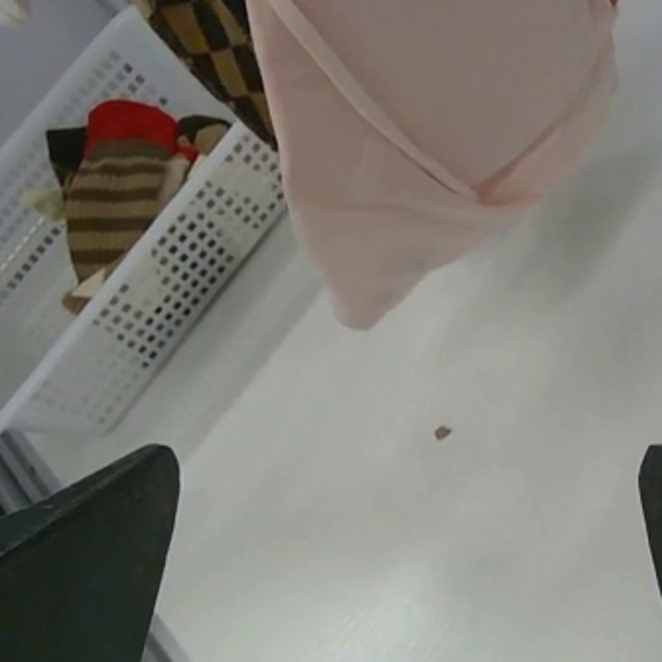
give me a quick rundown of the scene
A pale pink piece of fabric hangs down over a smooth white surface, with a small brown speck lying below it. At the upper left there's a white perforated basket holding a striped brown fabric item with some red and black. Dark gripper fingers show at the lower left and right edges.
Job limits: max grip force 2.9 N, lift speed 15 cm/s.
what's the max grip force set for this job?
2.9 N
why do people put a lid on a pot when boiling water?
The lid traps heat and steam, so the water boils faster and uses less energy.
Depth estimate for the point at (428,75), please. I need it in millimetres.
The distance from the camera to the point at (428,75) is 261mm.
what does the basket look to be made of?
White plastic
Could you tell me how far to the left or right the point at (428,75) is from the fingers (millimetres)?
The arm's lateral step to align the jaws with the point at (428,75) is 5mm right.
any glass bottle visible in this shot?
No, none visible.
